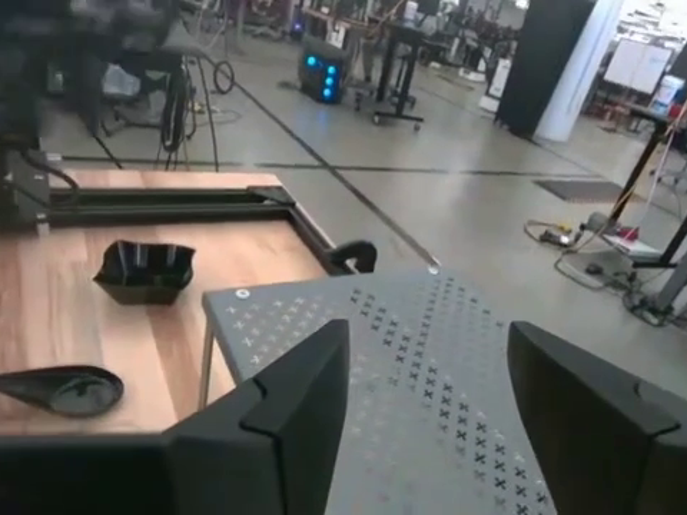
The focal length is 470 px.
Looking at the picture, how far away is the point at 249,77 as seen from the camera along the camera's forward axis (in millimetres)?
5734

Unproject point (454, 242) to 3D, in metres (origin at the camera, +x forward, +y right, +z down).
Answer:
(3.043, 0.741, -0.100)

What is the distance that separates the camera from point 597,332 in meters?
2.375

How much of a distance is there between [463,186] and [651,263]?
1660mm

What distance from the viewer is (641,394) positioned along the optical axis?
66mm

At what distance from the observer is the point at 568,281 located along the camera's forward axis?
2.850 meters

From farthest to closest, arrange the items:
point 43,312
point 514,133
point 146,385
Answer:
point 514,133, point 43,312, point 146,385

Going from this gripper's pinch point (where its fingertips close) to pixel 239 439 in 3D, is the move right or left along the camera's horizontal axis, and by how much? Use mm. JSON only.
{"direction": "left", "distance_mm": 32}

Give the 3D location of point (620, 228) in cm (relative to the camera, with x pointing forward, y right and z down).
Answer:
(333.9, 209.9, -22.4)

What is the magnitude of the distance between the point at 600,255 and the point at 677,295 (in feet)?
2.294

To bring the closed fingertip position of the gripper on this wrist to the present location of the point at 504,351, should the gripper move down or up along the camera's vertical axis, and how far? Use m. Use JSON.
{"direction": "down", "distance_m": 0.050}

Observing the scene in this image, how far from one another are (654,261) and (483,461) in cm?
346.4

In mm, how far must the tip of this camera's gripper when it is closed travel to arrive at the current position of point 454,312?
266

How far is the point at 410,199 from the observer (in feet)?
11.752

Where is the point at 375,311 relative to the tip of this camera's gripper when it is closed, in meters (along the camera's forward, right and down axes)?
(0.236, 0.004, 0.021)

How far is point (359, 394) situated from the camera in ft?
0.884

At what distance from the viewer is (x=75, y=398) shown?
384 millimetres

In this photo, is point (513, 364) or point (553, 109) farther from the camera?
point (553, 109)

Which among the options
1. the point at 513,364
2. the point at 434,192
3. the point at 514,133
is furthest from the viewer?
the point at 514,133

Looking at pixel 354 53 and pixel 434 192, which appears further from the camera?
pixel 354 53

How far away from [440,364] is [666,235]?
12.970 ft

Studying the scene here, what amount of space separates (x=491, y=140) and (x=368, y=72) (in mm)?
1717

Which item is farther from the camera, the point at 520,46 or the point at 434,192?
the point at 520,46

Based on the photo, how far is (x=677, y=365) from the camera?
2.245 m

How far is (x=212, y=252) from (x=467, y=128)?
18.800 ft

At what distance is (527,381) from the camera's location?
0.091 metres

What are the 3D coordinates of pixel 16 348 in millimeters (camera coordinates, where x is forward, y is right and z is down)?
(427, -282, 79)
